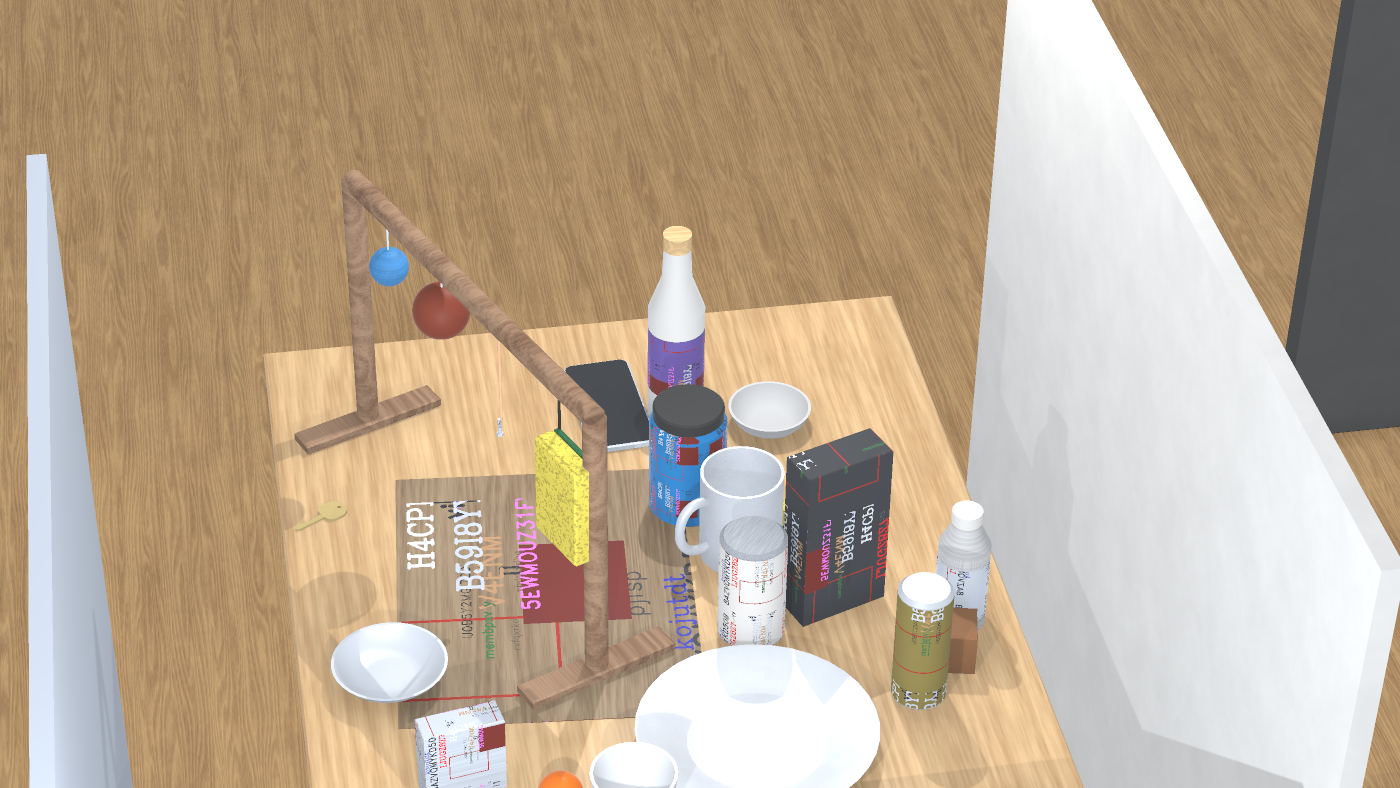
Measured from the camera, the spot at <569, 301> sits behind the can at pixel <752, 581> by 2.09 meters.
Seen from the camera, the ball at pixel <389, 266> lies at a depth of 3.04 meters.
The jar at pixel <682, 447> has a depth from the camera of 3.06 meters.
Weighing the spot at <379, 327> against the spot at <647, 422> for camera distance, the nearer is the spot at <647, 422>.
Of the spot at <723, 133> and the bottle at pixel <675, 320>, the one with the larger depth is the spot at <723, 133>.
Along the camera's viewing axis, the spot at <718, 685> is 2.92 meters out.
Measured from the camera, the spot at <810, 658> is 2.94 meters away.
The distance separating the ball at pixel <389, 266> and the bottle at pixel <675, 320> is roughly 0.32 meters.
